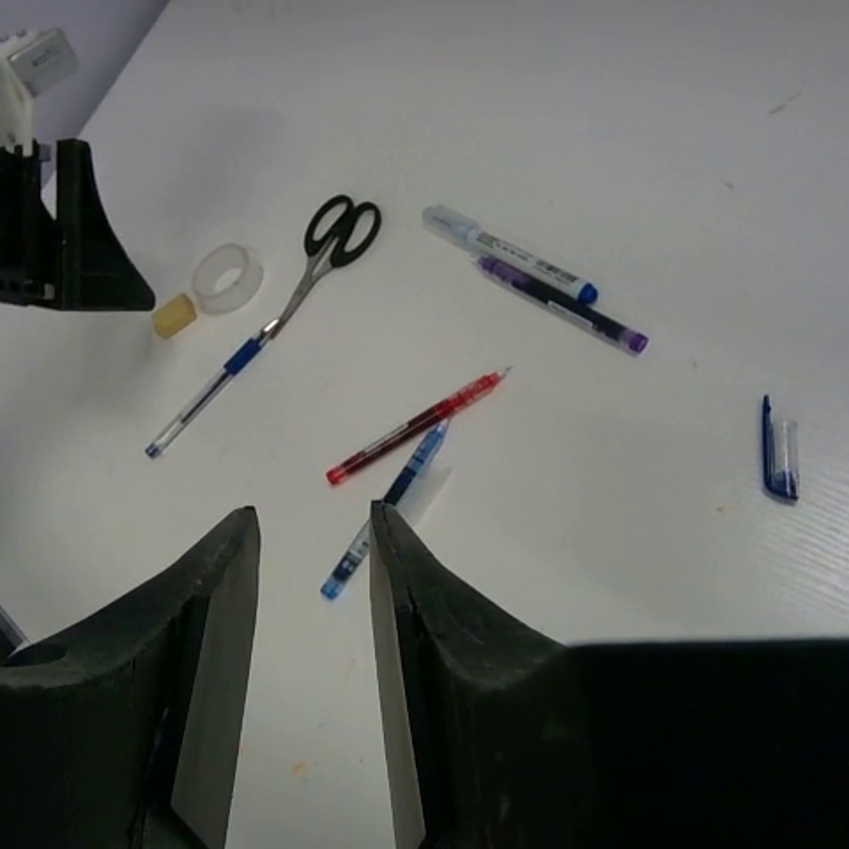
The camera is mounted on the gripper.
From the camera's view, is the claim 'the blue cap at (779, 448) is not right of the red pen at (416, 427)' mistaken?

yes

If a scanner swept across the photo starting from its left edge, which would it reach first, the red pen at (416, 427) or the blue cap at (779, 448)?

the red pen

